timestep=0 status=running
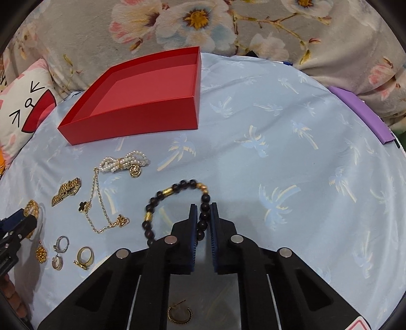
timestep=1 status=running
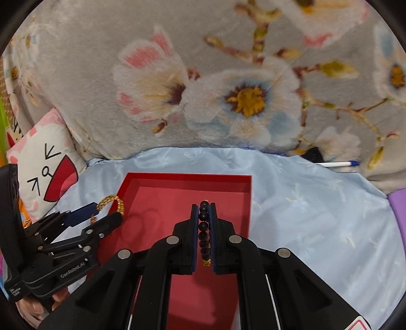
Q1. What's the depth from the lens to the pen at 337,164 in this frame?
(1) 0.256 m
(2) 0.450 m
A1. 1

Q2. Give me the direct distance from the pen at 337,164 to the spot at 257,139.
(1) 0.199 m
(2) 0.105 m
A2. 1

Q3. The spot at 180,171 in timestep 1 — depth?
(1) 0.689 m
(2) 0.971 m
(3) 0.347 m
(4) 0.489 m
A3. 3

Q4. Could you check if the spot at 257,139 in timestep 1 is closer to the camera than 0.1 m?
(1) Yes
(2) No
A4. 2

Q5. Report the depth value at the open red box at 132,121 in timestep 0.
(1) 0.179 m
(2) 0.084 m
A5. 1

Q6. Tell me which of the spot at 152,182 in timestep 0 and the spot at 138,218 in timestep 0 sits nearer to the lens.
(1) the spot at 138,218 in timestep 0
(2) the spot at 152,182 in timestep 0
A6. 1

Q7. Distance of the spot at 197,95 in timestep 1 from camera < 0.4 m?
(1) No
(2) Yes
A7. 2

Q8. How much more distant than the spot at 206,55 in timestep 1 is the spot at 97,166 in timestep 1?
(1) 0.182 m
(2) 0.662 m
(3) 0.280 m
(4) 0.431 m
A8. 3

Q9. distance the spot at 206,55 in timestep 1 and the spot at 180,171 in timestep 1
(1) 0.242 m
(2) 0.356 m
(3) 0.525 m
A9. 1

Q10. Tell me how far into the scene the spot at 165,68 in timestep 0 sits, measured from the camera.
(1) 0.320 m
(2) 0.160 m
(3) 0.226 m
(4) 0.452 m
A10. 1

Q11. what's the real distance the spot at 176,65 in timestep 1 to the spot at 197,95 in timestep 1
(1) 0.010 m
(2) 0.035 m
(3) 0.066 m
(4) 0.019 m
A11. 3

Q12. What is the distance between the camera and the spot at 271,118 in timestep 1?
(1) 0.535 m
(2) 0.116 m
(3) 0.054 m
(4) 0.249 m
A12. 4

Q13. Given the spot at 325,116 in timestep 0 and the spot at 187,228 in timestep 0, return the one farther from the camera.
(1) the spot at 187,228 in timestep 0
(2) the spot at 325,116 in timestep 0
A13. 2

